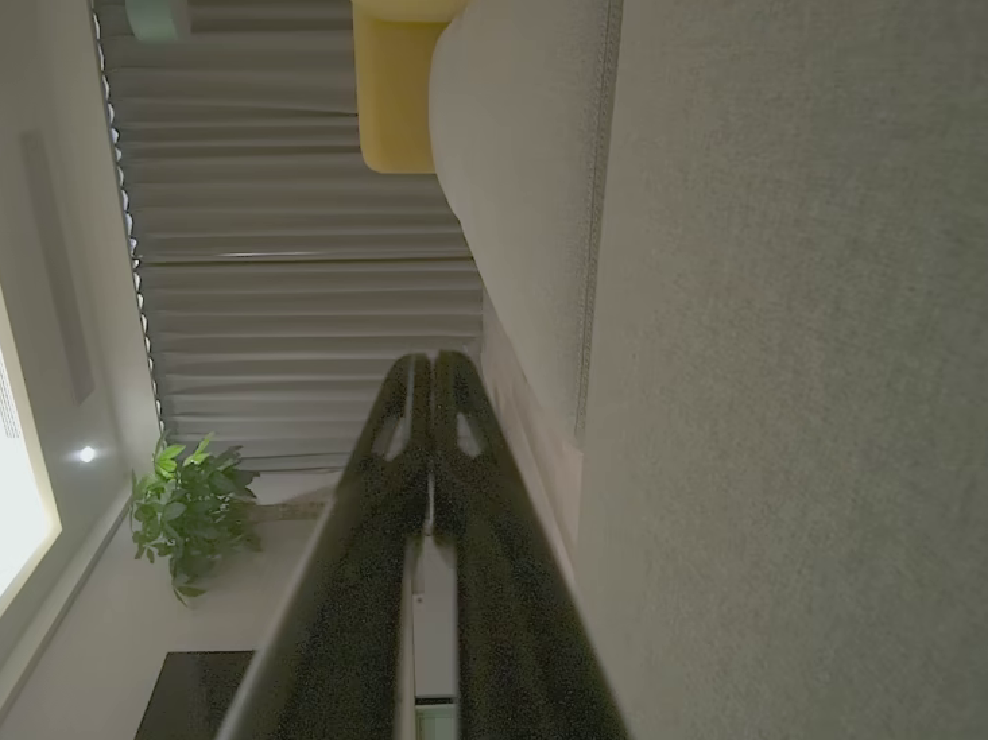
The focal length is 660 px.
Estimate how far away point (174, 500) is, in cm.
337.5
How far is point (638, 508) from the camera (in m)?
0.320
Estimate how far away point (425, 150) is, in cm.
285.0
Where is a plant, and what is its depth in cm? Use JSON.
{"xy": [193, 498], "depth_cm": 343.6}
